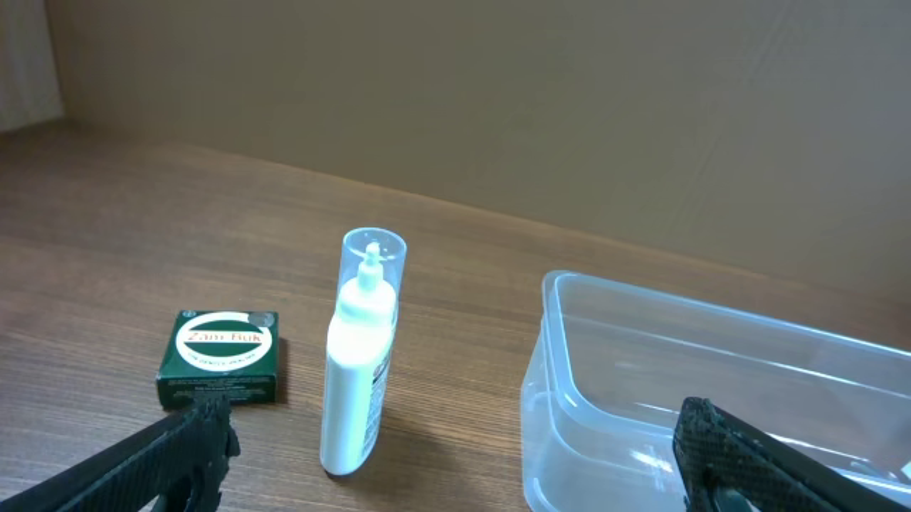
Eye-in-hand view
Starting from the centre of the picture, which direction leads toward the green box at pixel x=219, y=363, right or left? left
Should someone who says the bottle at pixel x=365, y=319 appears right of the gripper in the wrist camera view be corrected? yes
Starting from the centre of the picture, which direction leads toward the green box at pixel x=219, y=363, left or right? left
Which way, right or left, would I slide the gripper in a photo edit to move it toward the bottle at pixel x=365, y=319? left
